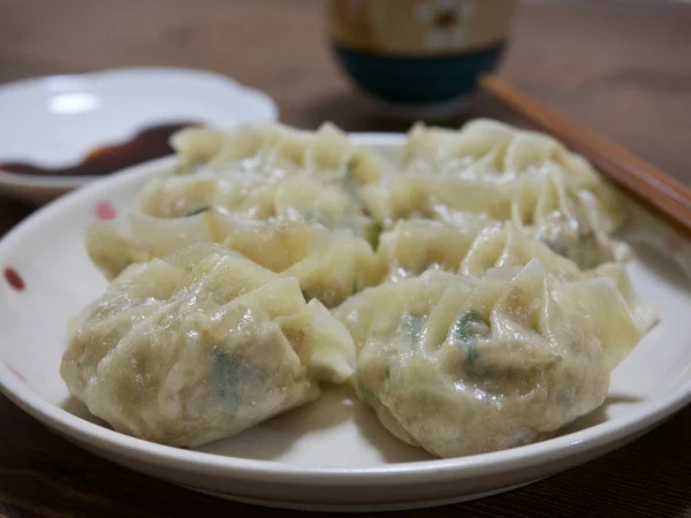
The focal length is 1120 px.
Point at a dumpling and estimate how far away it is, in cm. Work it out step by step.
Pixel: (488, 355)
Edges: (357, 368), (640, 336)
Apparent span = √((640 − 357)² + (368 − 336)²) = 285 px
Actual span ≈ 7.5 cm
Depth = focal length × actual span / apparent span = 1120 × 7.5 / 285 = 29.5 cm
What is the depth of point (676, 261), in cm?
35.8
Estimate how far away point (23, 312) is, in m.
0.34
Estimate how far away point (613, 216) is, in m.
0.38
